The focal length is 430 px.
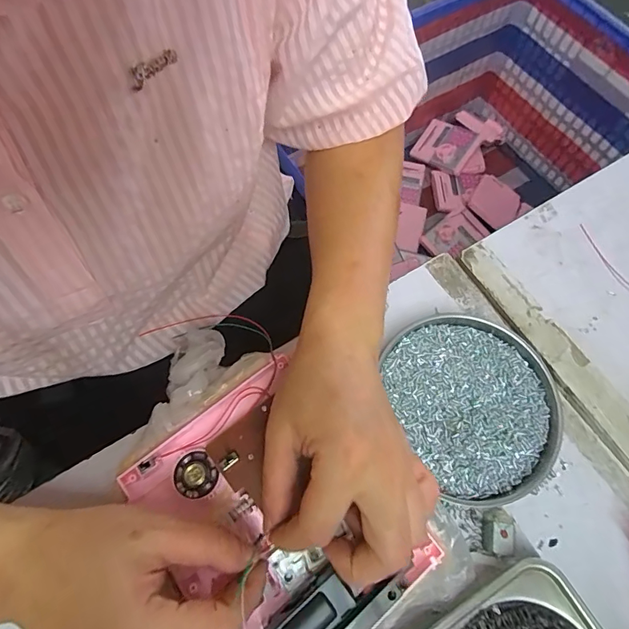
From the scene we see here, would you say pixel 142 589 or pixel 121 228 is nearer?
pixel 142 589

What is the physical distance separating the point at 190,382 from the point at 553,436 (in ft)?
0.867

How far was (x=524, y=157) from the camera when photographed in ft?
4.154

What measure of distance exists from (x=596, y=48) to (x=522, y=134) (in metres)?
0.302

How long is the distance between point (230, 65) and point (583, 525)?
37.5 centimetres

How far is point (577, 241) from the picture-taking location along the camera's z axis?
39.4 centimetres

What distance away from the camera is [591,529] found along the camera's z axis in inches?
12.18

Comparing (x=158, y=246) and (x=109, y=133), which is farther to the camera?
(x=158, y=246)

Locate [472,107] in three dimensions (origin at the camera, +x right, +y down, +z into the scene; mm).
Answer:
(483, -634, 1306)

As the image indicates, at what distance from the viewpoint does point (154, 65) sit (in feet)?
0.663

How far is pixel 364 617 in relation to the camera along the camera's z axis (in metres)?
0.246

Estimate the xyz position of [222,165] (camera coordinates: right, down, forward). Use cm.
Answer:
(-5.5, -8.9, 25.8)

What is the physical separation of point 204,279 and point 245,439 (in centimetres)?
13.2

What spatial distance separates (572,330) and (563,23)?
3.309 feet

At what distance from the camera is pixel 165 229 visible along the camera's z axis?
0.260 m

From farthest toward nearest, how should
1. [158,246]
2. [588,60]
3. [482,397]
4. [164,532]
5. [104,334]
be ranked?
[588,60] > [482,397] > [104,334] > [158,246] > [164,532]

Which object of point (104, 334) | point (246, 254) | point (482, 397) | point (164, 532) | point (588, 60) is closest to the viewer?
point (164, 532)

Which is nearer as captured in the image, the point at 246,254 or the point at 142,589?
the point at 142,589

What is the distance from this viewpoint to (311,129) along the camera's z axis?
0.326 metres

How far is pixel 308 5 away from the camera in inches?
9.11

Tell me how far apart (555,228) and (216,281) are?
31.3 cm

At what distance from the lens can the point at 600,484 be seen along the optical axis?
0.322 metres

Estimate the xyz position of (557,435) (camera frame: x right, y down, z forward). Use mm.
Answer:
(177, 88, 315)
